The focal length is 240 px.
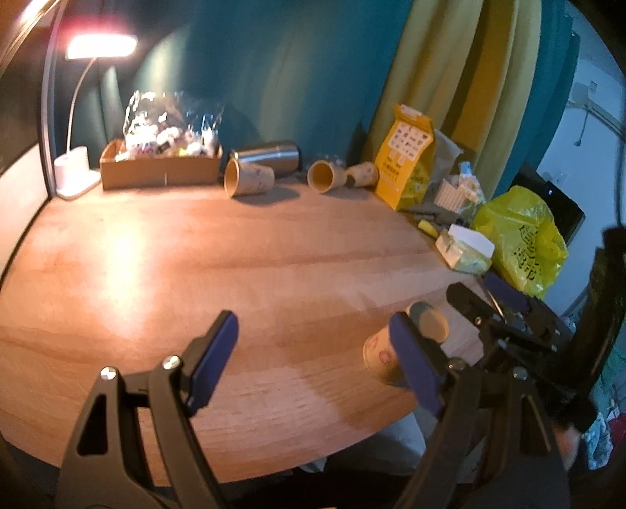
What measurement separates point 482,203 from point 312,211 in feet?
1.481

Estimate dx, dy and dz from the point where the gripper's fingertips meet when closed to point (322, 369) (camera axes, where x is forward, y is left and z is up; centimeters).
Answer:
(10.1, -1.1, -8.5)

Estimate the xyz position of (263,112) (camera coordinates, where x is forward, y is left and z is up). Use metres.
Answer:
(0.502, 0.118, 0.342)

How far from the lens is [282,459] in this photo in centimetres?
14.9

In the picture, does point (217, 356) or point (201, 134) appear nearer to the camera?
point (217, 356)

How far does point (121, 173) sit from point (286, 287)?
37.7 cm

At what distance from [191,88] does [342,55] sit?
1.176 feet

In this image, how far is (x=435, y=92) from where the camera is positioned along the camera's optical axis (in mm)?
540

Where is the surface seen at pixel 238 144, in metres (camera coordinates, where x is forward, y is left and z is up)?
(0.543, 0.184, 0.277)

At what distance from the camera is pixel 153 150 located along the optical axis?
34.0 cm

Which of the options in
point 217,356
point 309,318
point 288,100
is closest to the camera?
point 217,356

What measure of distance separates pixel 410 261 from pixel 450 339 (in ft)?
0.562

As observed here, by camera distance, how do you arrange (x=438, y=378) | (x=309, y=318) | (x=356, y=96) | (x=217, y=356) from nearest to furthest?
(x=438, y=378), (x=217, y=356), (x=309, y=318), (x=356, y=96)

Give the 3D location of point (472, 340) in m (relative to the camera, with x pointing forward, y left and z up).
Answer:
(0.316, -0.266, -0.142)

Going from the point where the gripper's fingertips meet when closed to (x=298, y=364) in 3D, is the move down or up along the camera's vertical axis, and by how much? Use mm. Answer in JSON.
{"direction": "down", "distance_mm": 78}

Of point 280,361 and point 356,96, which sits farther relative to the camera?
point 356,96

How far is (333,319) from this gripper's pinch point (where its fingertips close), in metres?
0.165

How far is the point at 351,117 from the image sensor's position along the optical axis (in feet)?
1.893

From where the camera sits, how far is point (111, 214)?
293mm

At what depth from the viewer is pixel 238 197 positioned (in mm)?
435

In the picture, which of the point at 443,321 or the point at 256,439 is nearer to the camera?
the point at 256,439

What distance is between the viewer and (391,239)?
1.555 ft

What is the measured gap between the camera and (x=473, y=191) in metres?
0.489

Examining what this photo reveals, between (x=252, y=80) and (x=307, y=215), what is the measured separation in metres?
0.343

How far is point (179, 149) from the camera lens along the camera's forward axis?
15.00 inches

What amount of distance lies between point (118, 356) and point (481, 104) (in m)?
0.996

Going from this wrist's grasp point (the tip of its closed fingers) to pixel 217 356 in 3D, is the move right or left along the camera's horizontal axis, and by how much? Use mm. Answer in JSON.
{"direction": "left", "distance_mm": 39}
